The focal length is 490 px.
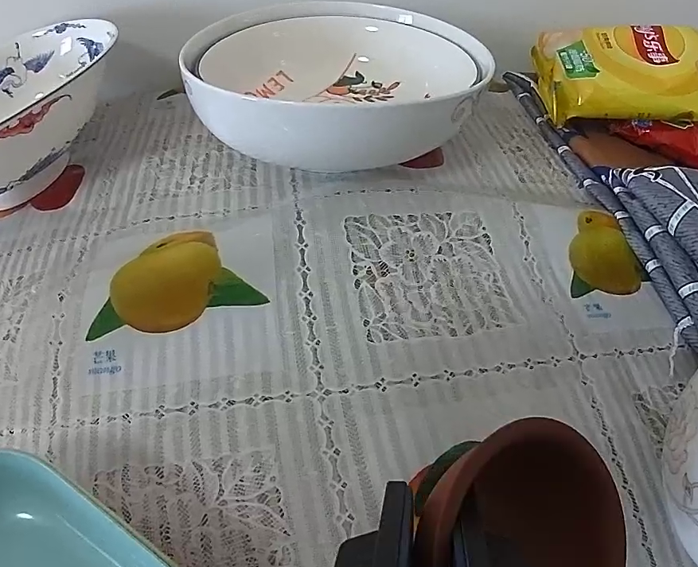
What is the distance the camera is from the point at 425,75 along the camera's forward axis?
33.7cm

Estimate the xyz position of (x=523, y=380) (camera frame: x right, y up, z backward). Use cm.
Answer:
(7.8, -4.3, -20.8)

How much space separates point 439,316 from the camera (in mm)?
230

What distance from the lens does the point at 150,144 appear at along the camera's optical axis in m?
0.323

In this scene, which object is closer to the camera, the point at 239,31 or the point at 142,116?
the point at 239,31

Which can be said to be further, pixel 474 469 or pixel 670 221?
pixel 670 221

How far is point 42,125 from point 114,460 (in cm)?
19.0

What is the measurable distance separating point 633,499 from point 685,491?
4.0 cm

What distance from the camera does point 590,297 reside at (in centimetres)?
24.7

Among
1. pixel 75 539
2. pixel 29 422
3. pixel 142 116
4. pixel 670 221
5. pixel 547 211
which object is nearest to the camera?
pixel 75 539

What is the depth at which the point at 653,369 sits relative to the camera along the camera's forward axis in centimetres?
21.7

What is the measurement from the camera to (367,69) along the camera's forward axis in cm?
36.0

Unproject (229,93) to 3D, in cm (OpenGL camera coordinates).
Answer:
(-6.1, 9.6, -22.9)

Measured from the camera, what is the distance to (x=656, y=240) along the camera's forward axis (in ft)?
0.812

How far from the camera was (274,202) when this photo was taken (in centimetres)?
27.7

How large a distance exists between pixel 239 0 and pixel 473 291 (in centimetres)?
30.6

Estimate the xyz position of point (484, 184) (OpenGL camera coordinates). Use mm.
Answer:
(85, 66, -306)

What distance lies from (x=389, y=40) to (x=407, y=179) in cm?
13.6

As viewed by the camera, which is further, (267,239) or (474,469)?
(267,239)

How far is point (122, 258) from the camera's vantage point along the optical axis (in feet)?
0.793

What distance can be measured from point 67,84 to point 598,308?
322 mm

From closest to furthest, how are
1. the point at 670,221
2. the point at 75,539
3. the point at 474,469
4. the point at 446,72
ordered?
the point at 474,469, the point at 75,539, the point at 670,221, the point at 446,72

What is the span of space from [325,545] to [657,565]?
0.141m
